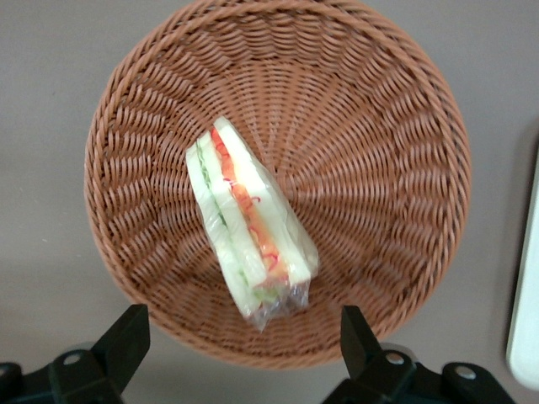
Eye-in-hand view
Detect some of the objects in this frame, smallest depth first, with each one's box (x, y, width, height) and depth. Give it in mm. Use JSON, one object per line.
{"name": "wrapped sandwich", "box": [186, 118, 132, 211], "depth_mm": 188}
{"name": "brown wicker basket", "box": [85, 0, 385, 369], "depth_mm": 275}

